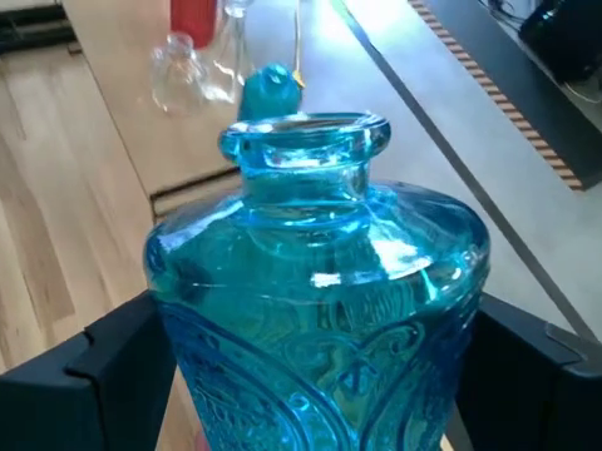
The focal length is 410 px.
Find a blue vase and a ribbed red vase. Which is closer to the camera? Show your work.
Blue vase: at (348, 321), depth ~ 6.1 cm
Ribbed red vase: at (200, 24), depth ~ 50.5 cm
Comparison: 6.1 < 50.5
Closer: blue vase
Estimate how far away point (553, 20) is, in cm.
233.4
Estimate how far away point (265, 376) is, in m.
0.068
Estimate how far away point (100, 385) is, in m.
0.062
